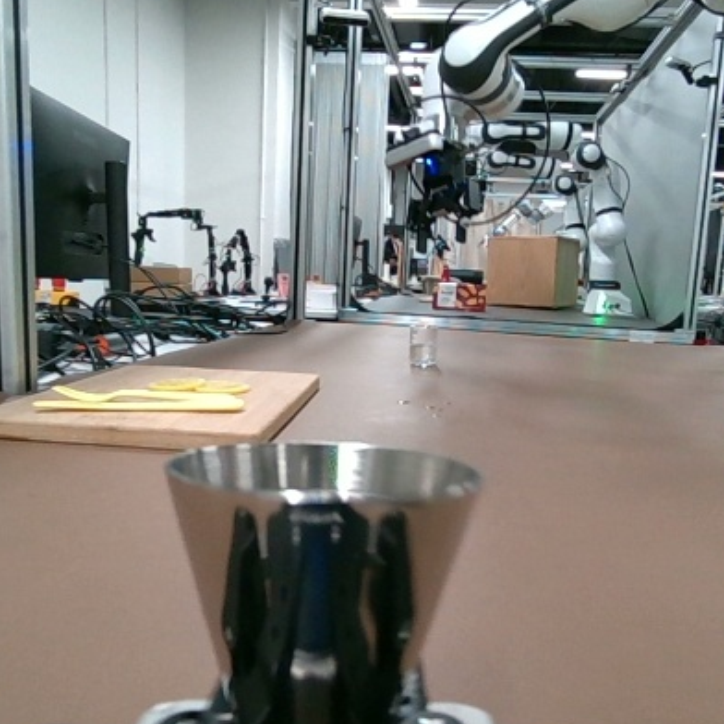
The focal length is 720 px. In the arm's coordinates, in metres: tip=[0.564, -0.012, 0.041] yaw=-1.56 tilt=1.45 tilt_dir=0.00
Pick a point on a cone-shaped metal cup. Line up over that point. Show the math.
Cone-shaped metal cup: pixel (324, 523)
Going straight down, the gripper lands at: (329, 671)
Error right in the image ~ 0.002 m
Error up in the image ~ -0.057 m (measured parallel to the ground, though from here the point appears above the landing spot)
Image right, in the arm's axes = (cos(yaw), sin(yaw)) = (cos(-1.56), sin(-1.56)) = (0.011, -1.000)
Image up, in the arm's axes = (-sin(yaw), cos(yaw)) = (1.000, 0.011)
Move = error right * image right + error up * image up = 0.002 * (0.011, -1.000) + (-0.057) * (1.000, 0.011) = (-0.057, -0.003) m
Goal = tip + move = (0.564, -0.012) + (-0.057, -0.003) = (0.507, -0.015) m
Length of the move = sqrt((-0.057)**2 + (-0.003)**2) = 0.057 m
Lined up before the move (within 0.02 m)? 0.057 >= 0.02, so no
